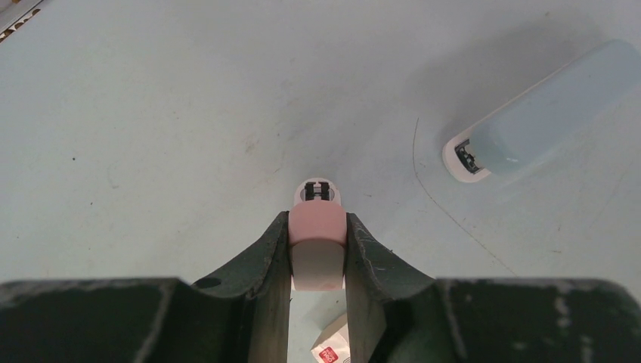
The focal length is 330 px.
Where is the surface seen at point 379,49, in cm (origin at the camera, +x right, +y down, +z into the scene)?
(3.7, -8.7, 21.1)

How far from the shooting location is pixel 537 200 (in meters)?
0.198

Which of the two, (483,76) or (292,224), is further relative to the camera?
(483,76)

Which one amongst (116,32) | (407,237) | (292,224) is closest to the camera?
(292,224)

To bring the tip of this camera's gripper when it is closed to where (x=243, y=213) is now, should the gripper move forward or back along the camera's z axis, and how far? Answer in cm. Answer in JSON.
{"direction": "forward", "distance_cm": 5.5}

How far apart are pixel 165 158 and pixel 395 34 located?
170 mm

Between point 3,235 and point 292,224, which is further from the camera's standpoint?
point 3,235

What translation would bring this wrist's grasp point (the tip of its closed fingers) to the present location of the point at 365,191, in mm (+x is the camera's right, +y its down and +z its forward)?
(28, -12, 53)

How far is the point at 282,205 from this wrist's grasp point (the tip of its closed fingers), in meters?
0.059

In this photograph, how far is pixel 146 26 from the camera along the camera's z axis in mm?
219

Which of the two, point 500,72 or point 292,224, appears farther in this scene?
point 500,72

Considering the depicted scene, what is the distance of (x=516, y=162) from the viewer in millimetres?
150

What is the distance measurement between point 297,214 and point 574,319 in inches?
3.89

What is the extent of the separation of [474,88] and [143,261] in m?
0.237

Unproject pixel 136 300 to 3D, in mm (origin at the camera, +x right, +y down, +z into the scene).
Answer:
(-19, 12, 33)

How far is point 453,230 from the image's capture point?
0.198m

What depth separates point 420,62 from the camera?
0.209 metres

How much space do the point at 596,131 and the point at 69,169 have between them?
1.111 ft

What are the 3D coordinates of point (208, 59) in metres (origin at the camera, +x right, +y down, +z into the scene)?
(-0.076, -0.082, 0.215)

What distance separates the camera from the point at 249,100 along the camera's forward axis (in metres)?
0.211

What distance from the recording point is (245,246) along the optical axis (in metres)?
0.202

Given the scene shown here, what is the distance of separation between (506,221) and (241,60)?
0.197m

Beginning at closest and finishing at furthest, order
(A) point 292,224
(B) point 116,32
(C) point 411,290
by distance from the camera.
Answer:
(C) point 411,290 → (A) point 292,224 → (B) point 116,32

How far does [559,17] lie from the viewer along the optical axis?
20.8 cm

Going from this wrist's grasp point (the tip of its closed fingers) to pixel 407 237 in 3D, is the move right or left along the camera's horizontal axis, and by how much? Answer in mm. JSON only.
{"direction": "right", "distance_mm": 54}

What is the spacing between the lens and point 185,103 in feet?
0.698

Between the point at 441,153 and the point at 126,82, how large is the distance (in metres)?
0.212
